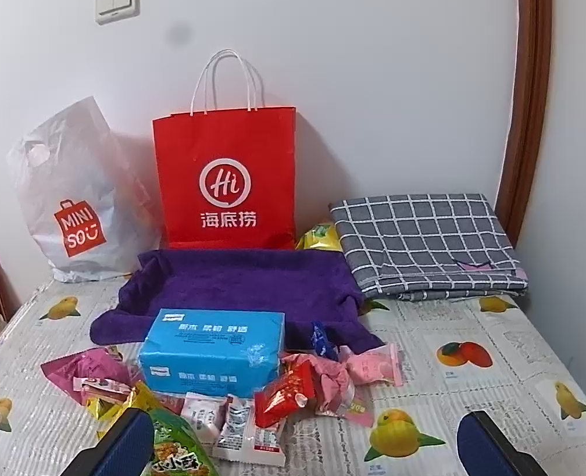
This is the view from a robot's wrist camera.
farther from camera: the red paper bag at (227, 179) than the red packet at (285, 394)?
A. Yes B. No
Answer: A.
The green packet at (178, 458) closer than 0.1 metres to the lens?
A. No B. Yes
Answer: A.
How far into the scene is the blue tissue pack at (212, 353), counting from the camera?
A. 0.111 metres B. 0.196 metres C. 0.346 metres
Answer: C.
